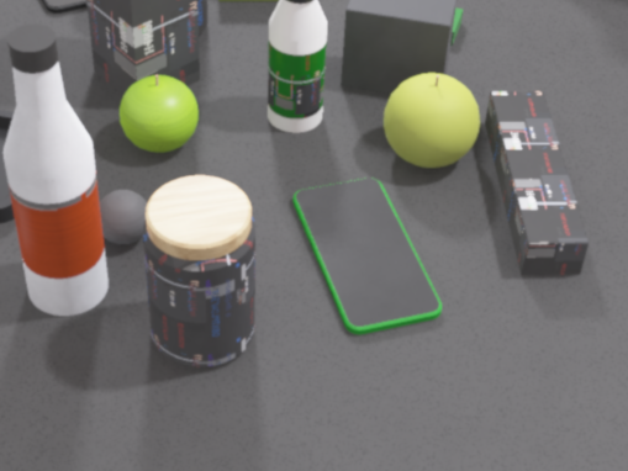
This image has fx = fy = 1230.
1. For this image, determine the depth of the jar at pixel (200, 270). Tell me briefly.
Somewhere near 812 mm.
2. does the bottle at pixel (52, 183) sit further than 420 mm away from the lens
yes
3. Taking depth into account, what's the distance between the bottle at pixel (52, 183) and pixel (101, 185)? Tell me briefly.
Somewhere around 196 mm.
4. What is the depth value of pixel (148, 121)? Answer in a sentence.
That's 1011 mm.
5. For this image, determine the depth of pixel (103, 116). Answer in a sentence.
That's 1084 mm.
